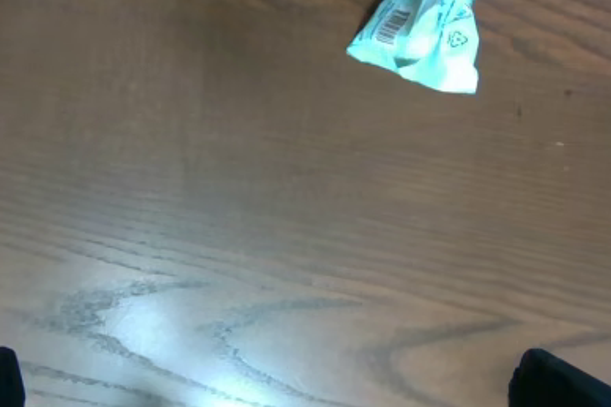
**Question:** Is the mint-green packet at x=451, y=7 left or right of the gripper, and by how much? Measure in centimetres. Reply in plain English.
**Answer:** To be in line with the mint-green packet at x=451, y=7, the fingertips should slide 10.5 centimetres right.

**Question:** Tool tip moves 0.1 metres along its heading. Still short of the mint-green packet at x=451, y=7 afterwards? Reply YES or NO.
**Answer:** YES

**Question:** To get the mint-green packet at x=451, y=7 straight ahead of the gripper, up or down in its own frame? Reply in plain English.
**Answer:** In the end effector's frame, the vertical direction toward the mint-green packet at x=451, y=7 is up.

